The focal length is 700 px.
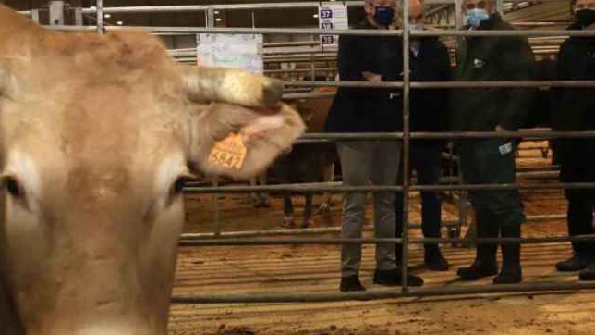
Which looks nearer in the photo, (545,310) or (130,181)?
(130,181)

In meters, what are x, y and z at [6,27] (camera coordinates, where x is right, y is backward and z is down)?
(-0.88, -2.12, -0.42)

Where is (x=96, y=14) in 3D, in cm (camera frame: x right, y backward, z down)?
(-126, -438, -96)

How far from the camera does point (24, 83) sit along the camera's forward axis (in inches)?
69.6

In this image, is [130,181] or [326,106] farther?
[326,106]

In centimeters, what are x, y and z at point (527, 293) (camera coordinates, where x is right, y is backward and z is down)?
(160, -492, 88)

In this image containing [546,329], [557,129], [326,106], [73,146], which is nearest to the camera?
[73,146]

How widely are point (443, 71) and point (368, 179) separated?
981mm

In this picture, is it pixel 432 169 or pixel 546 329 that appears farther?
pixel 432 169

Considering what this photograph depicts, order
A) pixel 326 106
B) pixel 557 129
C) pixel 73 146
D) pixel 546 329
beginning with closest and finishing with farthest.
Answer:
pixel 73 146 → pixel 546 329 → pixel 557 129 → pixel 326 106

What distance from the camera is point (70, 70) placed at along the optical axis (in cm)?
176

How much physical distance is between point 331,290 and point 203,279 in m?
1.07

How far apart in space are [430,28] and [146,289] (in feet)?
13.3

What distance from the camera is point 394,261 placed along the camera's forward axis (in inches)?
200

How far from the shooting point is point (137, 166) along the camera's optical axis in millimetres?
1678

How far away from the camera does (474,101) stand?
4.92 metres

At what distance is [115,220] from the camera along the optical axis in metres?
1.65

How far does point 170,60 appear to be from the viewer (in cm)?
194

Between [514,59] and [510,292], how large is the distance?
1.62 metres

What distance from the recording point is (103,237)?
1629mm

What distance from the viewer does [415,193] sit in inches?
347

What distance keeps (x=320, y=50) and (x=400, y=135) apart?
396 centimetres

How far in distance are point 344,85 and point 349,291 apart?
140 cm
